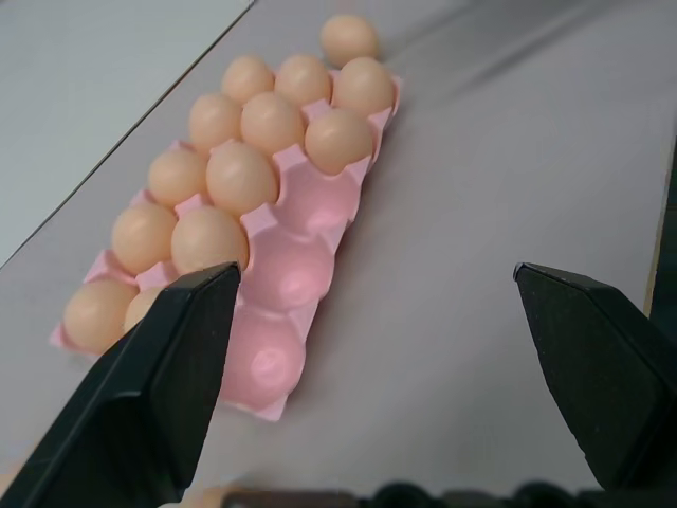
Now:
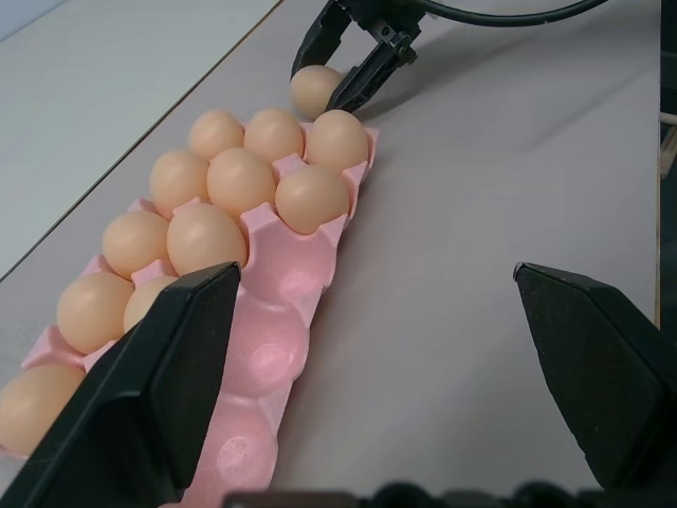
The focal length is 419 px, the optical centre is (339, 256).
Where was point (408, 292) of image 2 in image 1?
[425, 230]
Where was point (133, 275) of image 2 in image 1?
[176, 207]
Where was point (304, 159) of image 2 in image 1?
[331, 104]
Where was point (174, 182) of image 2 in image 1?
[210, 124]
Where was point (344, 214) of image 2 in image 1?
[368, 156]
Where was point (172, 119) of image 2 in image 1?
[204, 65]
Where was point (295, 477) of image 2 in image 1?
[318, 383]
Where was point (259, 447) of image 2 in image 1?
[288, 355]
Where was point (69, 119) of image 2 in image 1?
[105, 64]
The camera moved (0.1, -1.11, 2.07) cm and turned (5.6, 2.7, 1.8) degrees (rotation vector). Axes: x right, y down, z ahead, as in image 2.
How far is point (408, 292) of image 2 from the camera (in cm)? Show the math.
Same point in image 1: (425, 230)
Lens distortion: small
Without the rotation = (425, 230) rotated by (-5.6, -2.7, -1.8) degrees = (404, 269)
Disparity in y = 269 − 292 = -23 px
Pixels from centre = 269 − 256 = 13 px
Depth = (focal length × move down − pixels from centre × move ahead) / disparity = (419 × (-1.11) − 13 × 2.07) / (-23) = (-465.09 − 26.91) / (-23) = -492 / (-23) = 21.4 cm
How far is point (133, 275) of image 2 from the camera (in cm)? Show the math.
Same point in image 1: (176, 207)
Lens distortion: small
Without the rotation = (176, 207) rotated by (-5.6, -2.7, -1.8) degrees = (153, 253)
Disparity in y = 253 − 275 = -22 px
Pixels from centre = 253 − 256 = -3 px
Depth = (focal length × move down − pixels from centre × move ahead) / disparity = (419 × (-1.11) − (-3) × 2.07) / (-22) = (-465.09 − (-6.21)) / (-22) = -458.88 / (-22) = 20.9 cm
